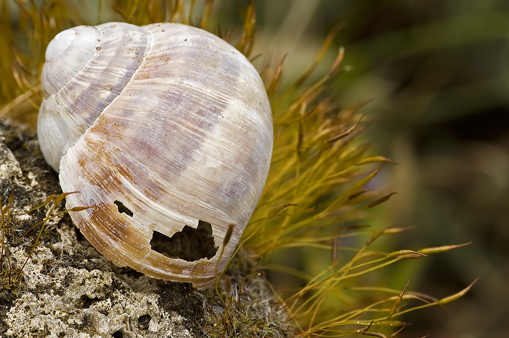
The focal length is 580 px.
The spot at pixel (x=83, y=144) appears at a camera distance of 2.9 inches.
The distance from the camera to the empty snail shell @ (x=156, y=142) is 2.9 inches.
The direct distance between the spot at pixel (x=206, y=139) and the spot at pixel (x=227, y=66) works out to 0.5 inches.
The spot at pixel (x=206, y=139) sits 2.9 inches from the camera.
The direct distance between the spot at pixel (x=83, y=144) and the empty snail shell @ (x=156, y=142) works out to 0.4 inches.
